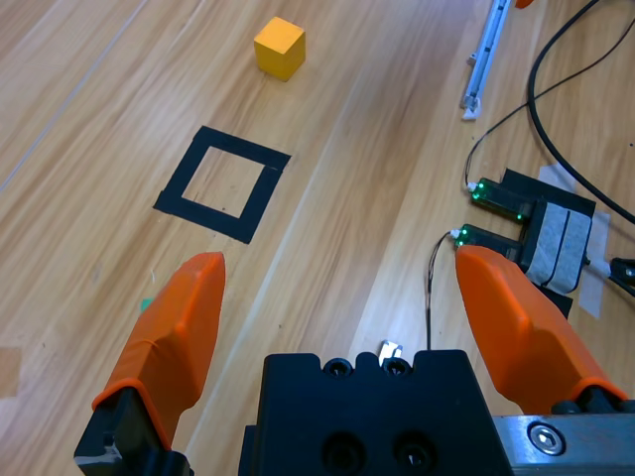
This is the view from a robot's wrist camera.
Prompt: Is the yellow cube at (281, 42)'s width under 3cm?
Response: no

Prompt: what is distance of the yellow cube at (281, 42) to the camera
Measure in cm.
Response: The yellow cube at (281, 42) is at a depth of 39.4cm.

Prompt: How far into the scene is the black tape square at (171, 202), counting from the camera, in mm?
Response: From the viewpoint of this photo, the black tape square at (171, 202) is 377mm away.

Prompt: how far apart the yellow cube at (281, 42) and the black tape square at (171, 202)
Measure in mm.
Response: The yellow cube at (281, 42) and the black tape square at (171, 202) sit about 196mm from each other.

